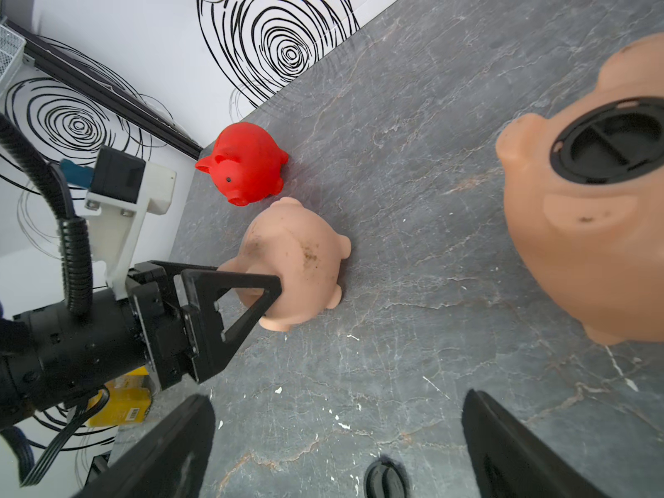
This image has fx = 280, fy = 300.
(1) The spot at 442,123 vs the peach-tan pig @ 628,225: is the first one farther from the camera?
A: Yes
B: No
Solution: A
(2) I need to know: is the spot at 332,450 nearer the camera than the spot at 532,304 is?
A: Yes
B: No
Solution: B
(3) From where the camera stands, is the spot at 568,283 or the spot at 501,70 closer?
A: the spot at 568,283
B: the spot at 501,70
Solution: A
(4) which of the spot at 656,319 and the spot at 533,191 does the camera see from farther away
A: the spot at 533,191
B: the spot at 656,319
Solution: A
(5) How far are the spot at 501,70 and the peach-tan pig @ 628,225 from each other?
A: 48.2 centimetres
B: 23.6 centimetres
Solution: B
